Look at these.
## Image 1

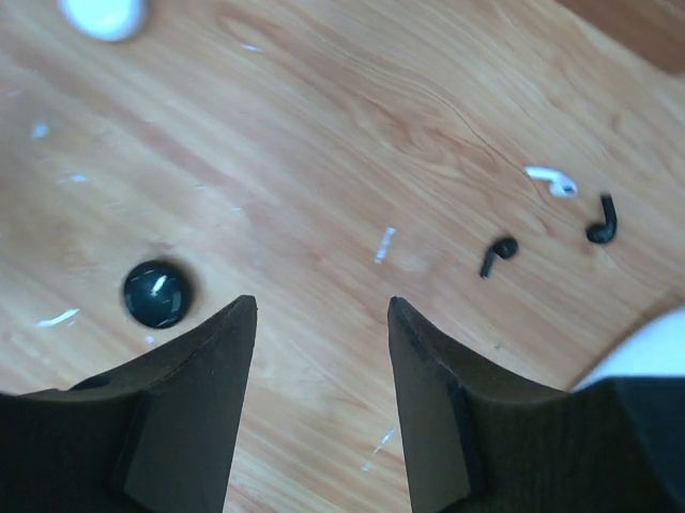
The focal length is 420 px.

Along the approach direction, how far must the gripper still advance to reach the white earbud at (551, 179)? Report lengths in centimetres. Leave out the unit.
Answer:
12.9
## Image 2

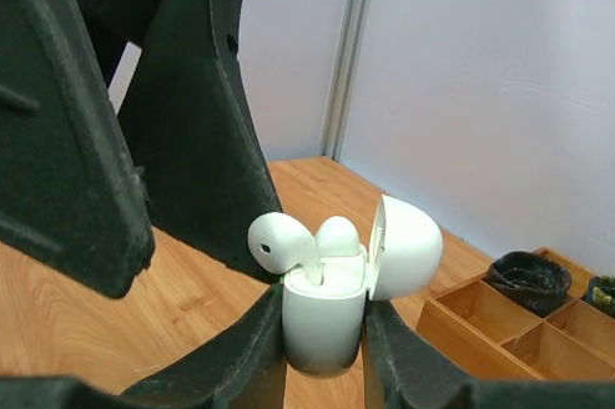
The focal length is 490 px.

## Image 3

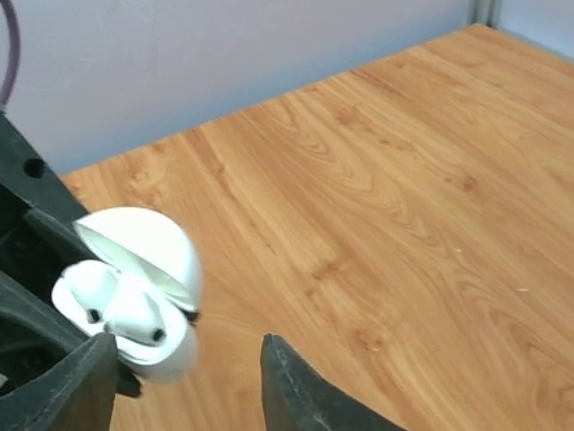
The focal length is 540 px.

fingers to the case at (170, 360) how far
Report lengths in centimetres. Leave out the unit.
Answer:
0.6
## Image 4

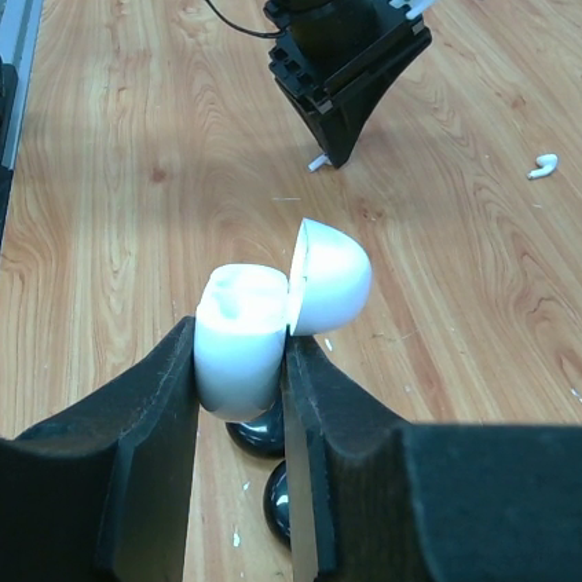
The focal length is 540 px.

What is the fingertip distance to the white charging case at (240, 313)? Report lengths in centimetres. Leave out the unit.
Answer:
3.0
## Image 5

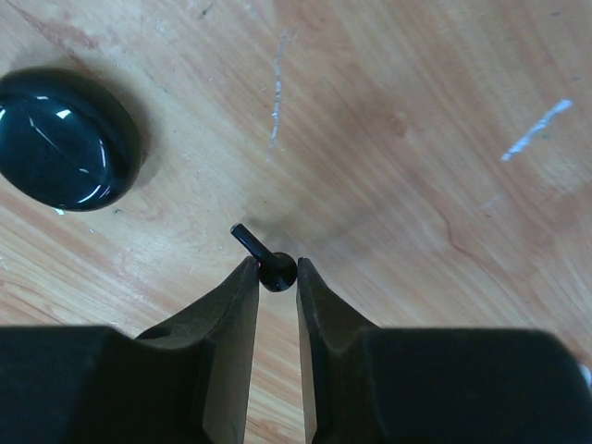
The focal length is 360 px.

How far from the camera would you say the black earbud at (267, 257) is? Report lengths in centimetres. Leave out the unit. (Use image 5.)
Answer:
14.5
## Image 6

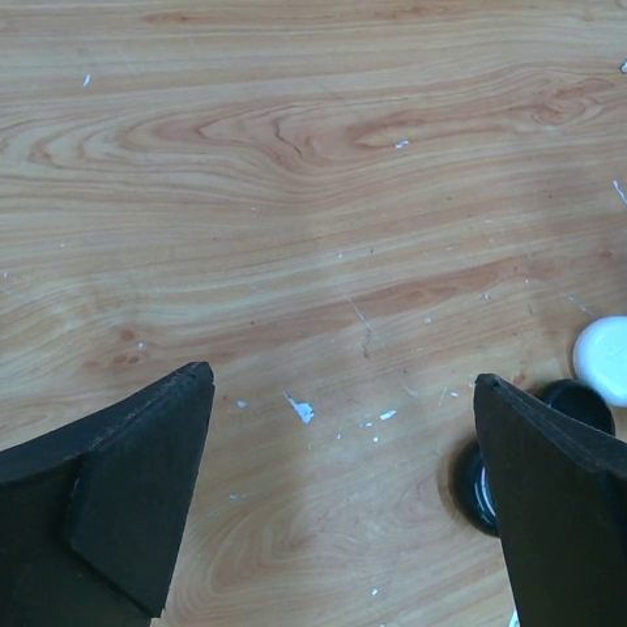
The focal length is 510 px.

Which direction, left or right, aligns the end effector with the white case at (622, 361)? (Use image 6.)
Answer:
right
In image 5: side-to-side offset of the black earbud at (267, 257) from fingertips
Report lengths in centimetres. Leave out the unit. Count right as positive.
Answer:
-0.4
